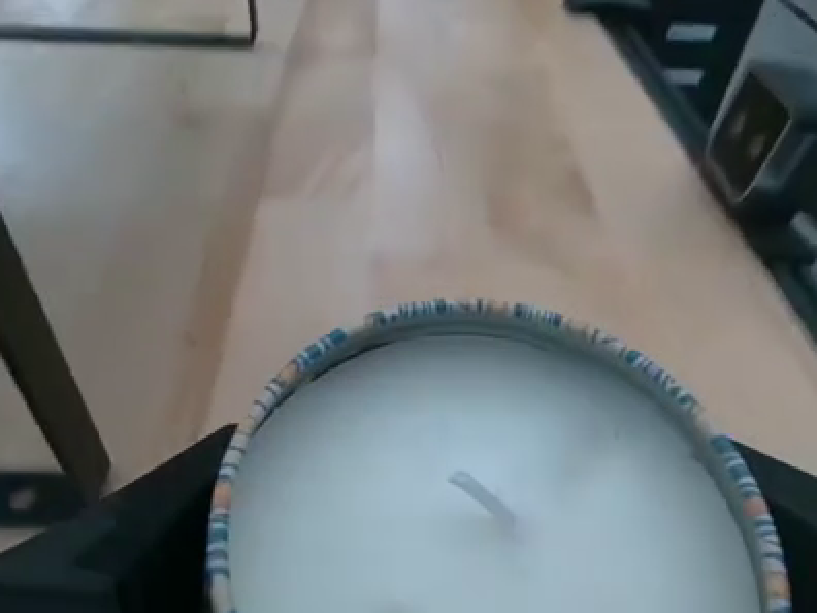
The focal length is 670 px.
In this picture, how far from the camera is the candle located at (489, 512), in inches? Answer in a sentence.
Answer:
The candle located at (489, 512) sits about 3.1 inches away.
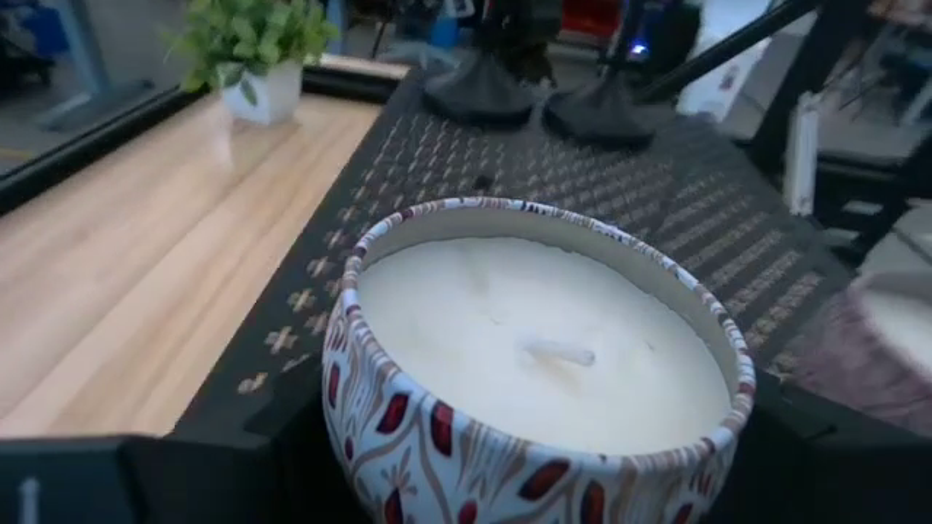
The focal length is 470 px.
In this picture, how far from the camera is the patterned tin located at (539, 363), in inches? Answer in a sentence.
Answer:
The patterned tin located at (539, 363) sits about 3.2 inches away.
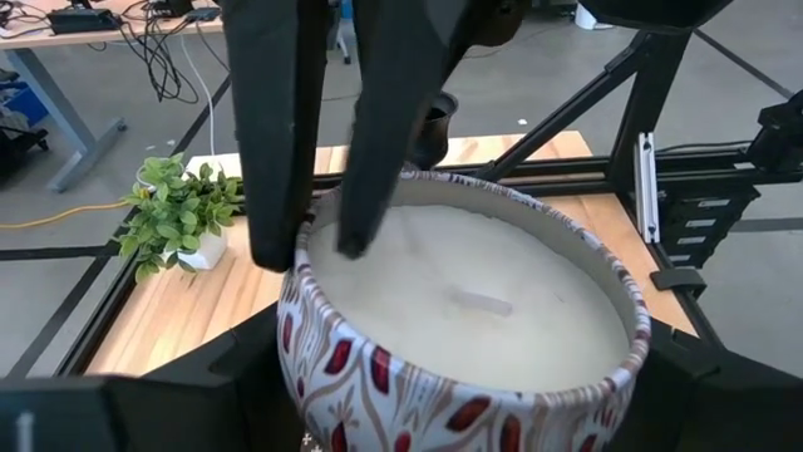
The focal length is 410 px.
In this picture, how far from the camera is the red-leaf patterned bowl located at (464, 301), in inches? Answer in a sentence.
Answer:
The red-leaf patterned bowl located at (464, 301) sits about 3.4 inches away.
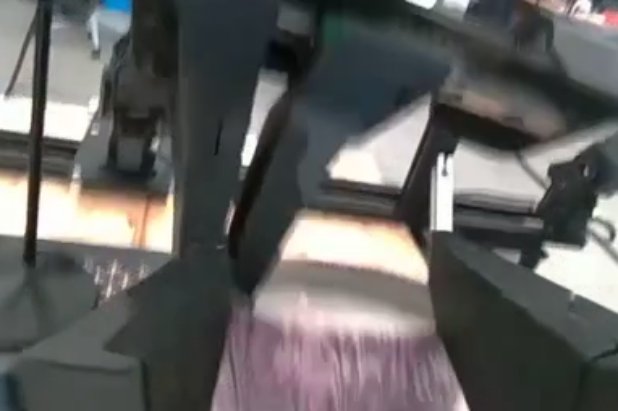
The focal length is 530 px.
In this picture, how far from the camera is the black candle stick holder located at (16, 282), in inches? Answer in a sentence.
Answer:
The black candle stick holder located at (16, 282) sits about 10.3 inches away.
